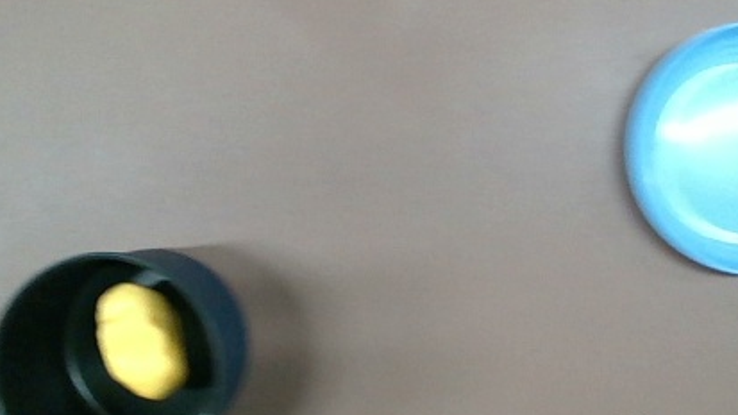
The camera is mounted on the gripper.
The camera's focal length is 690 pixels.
Of the two sideways gaps around the pot at 231,351, is the gap to the left border the smaller one?
A: yes B: no
A
Were the pot at 231,351 exchanged with an item placed at the very middle of the picture, in which direction, left or right, would the item be carried?
A: left B: right
A
Would turning the camera right swing it toward or away from the potato?
A: away from B: toward
A
